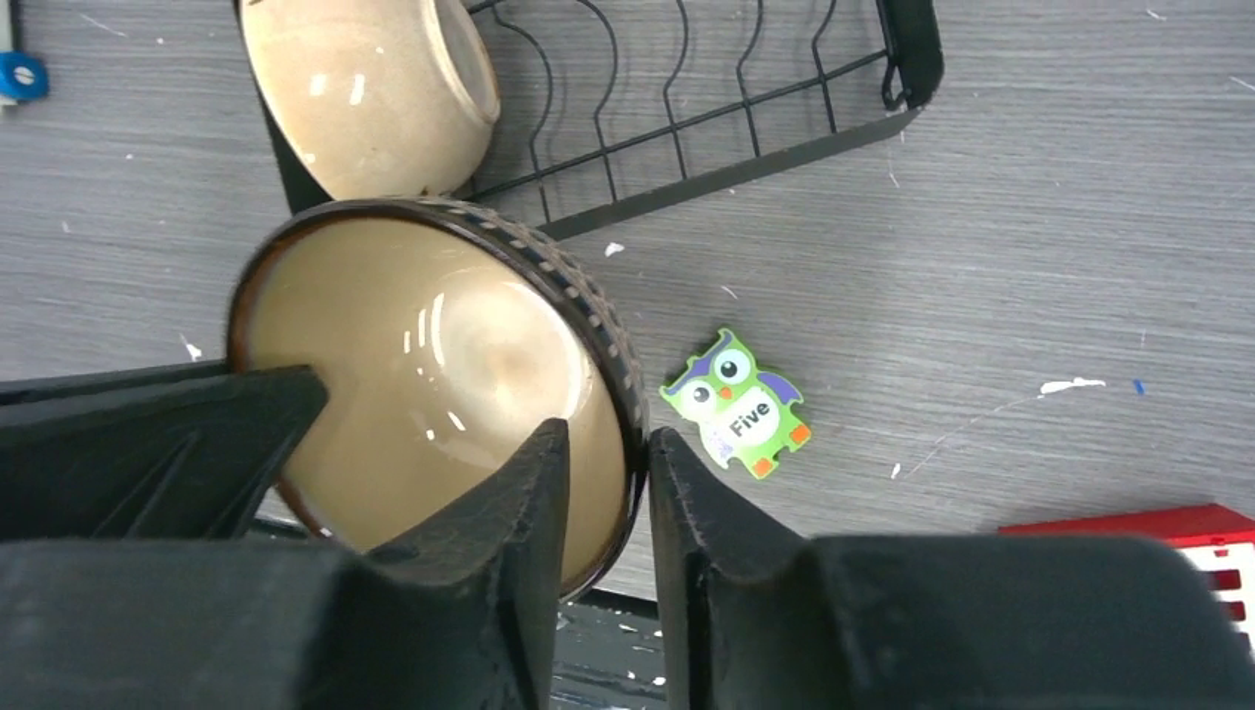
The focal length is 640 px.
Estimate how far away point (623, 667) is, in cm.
36.7
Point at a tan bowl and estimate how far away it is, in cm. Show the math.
Pixel: (372, 67)
Opposite edges: (265, 99), (499, 99)
Size in pixels = 499 - 265 = 234 px
Physical size ≈ 9.5 cm
Depth = focal length × physical size / size in pixels = 640 × 9.5 / 234 = 26.0 cm
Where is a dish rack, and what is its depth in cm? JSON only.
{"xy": [656, 117], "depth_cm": 31.9}
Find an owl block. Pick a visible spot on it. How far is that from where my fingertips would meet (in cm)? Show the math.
Where the fingertips would meet: pixel (606, 441), depth ≈ 14.9 cm
Owl block: pixel (734, 398), depth ≈ 31.9 cm
Ahead = object depth - fingertip depth = 31.9 - 14.9 = 17.0 cm
Right of the fingertips ≈ 6.0 cm
Down from the fingertips ≈ 0.0 cm
Distance = √(ahead² + right² + down²) = √(17.0² + 6.0² + 0.0²) = 18.0 cm
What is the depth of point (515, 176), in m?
0.34
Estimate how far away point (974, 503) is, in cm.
31.8
